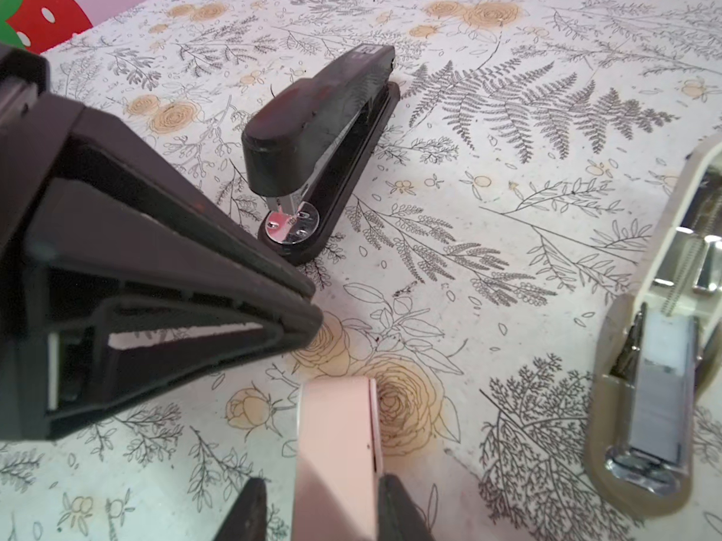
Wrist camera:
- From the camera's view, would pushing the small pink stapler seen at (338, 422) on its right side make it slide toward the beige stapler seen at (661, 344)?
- No.
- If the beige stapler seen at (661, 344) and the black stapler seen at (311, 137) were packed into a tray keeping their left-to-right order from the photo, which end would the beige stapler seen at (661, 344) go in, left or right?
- Right.
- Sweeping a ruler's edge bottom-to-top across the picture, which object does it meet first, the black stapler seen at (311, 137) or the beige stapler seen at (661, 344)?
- The beige stapler.
